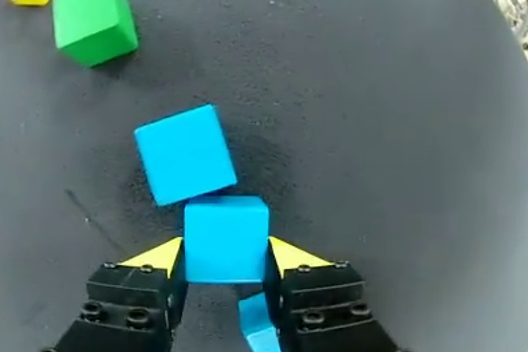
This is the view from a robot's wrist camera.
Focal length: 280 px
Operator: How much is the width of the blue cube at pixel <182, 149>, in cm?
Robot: I'd put it at 3.1 cm.
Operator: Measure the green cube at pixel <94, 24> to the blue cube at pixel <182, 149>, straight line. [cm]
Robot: 6.6 cm or so.
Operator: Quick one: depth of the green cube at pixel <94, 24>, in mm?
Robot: I'd say 105 mm.
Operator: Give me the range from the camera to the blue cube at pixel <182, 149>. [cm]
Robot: Around 10.2 cm.
